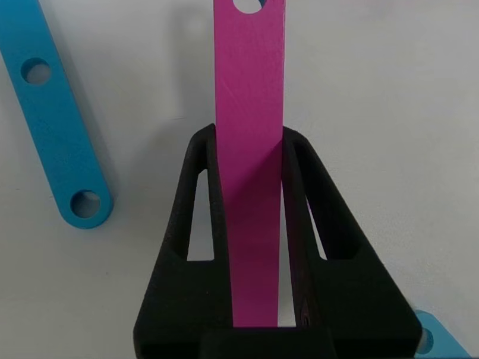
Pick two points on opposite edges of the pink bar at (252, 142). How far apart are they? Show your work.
Physical size: about 1.9 cm
Edges: (216, 142), (281, 142)
Size in the image = 281 - 216 = 65 px
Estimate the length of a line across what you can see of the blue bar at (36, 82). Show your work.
Physical size: about 1.8 cm
Edges: (15, 90), (64, 72)
Size in the image = sqrt((64 - 15)^2 + (90 - 72)^2) = 52 px
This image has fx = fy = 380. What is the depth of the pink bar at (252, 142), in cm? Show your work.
Distance = focal length * physical size / size in the image = 380 * 1.9 / 65 = 11.1 cm
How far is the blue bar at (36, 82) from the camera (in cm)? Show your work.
Distance = focal length * physical size / size in the image = 380 * 1.8 / 52 = 13.2 cm
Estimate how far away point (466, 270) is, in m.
0.160
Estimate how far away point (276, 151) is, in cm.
11.4
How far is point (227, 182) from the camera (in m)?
0.117
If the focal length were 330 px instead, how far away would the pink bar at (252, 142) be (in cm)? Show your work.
Distance = focal length * physical size / size in the image = 330 * 1.9 / 65 = 9.6 cm
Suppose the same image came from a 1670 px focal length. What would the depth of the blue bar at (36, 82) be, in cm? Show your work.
Distance = focal length * physical size / size in the image = 1670 * 1.8 / 52 = 57.8 cm
